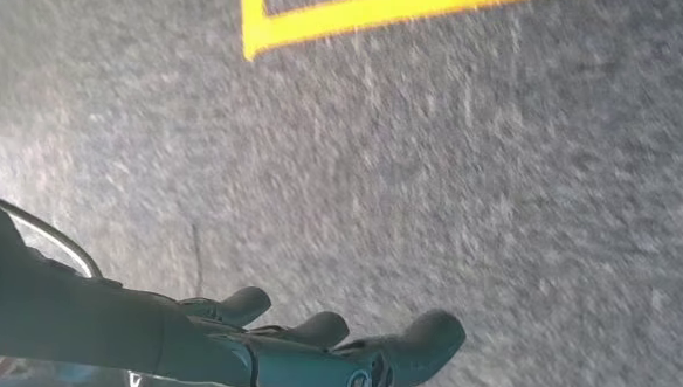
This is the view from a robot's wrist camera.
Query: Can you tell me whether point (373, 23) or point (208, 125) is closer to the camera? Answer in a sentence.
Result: Point (373, 23) is closest.
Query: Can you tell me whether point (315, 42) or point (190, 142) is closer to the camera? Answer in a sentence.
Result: Point (315, 42) is closest.
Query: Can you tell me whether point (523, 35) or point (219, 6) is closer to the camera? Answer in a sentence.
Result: Point (523, 35) is closest.
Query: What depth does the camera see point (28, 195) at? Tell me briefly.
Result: About 122.8 centimeters.
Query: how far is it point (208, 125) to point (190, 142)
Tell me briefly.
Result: Around 5.6 centimeters, point to point.
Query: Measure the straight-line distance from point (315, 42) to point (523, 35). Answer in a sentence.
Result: It's about 29.6 centimeters.
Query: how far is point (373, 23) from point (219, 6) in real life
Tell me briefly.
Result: 29.8 centimeters or so.
